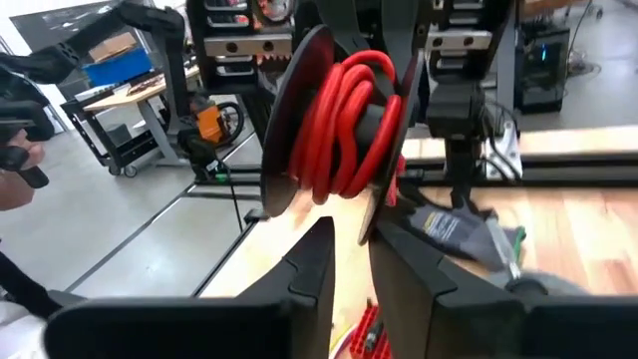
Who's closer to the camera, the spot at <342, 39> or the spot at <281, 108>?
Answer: The spot at <281, 108>
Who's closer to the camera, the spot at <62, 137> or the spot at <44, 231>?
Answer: The spot at <44, 231>
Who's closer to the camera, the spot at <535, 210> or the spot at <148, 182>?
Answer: The spot at <535, 210>
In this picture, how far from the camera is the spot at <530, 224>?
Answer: 0.438 m
